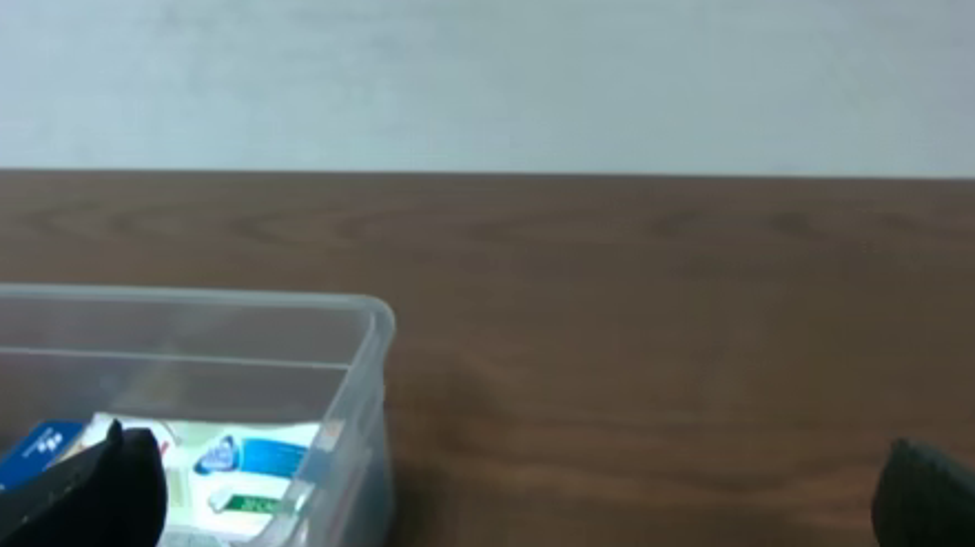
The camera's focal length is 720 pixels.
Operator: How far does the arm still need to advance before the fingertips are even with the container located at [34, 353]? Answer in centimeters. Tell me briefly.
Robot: 20.5 cm in the pointing direction.
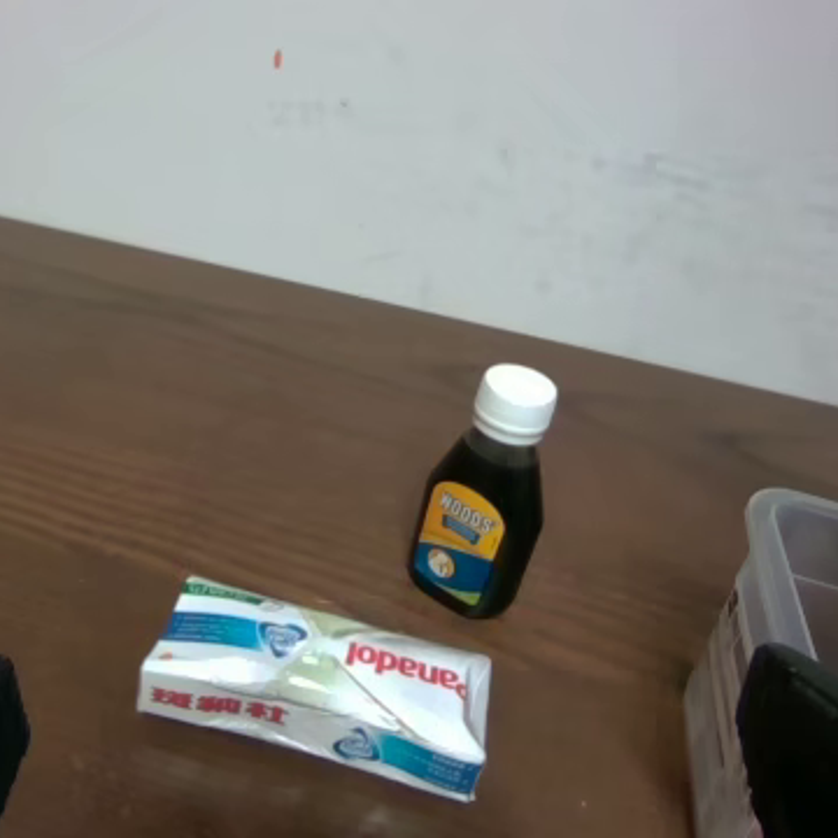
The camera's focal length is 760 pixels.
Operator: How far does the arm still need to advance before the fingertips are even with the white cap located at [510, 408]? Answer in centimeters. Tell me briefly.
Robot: 19.2 cm in the pointing direction.
